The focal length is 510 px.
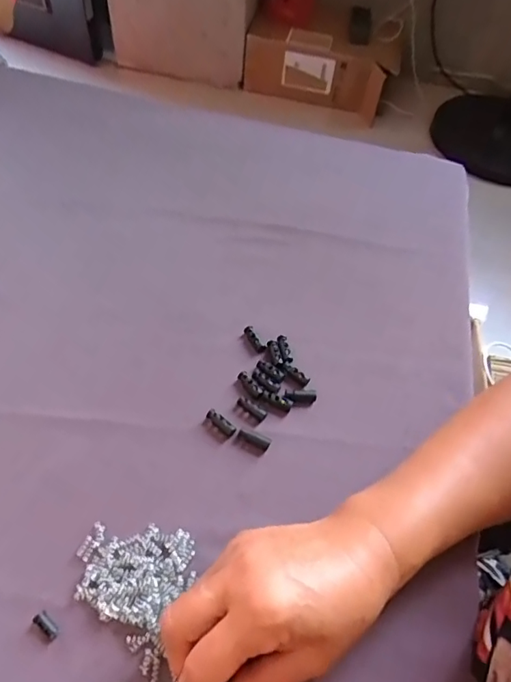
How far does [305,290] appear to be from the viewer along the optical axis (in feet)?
1.561

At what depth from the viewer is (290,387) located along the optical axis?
1.329ft

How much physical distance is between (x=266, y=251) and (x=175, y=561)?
0.301 meters

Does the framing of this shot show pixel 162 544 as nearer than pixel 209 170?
Yes

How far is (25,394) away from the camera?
388 millimetres

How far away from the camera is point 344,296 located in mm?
469

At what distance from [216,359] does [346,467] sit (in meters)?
0.134

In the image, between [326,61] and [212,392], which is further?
[326,61]

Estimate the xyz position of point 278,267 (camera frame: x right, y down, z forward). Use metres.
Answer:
(0.022, -0.072, 0.497)

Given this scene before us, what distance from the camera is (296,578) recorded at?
0.263m

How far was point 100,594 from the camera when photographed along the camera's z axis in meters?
0.306

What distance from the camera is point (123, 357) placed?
0.412 metres

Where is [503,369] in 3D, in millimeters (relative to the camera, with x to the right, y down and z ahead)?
(435, 50, 888)

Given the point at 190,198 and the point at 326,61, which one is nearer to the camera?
the point at 190,198

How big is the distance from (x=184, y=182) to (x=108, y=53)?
171.0cm

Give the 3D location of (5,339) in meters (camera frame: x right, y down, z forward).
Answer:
(-0.206, -0.001, 0.416)

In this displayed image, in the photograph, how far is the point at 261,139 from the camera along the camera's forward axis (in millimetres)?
635

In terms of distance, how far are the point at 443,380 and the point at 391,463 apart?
0.314 ft

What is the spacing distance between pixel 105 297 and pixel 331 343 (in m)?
0.202

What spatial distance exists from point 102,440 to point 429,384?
0.267 meters

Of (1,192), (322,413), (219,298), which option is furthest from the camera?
(1,192)

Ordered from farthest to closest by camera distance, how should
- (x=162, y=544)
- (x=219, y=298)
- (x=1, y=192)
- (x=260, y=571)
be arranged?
(x=1, y=192)
(x=219, y=298)
(x=162, y=544)
(x=260, y=571)

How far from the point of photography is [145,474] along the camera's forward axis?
1.178ft
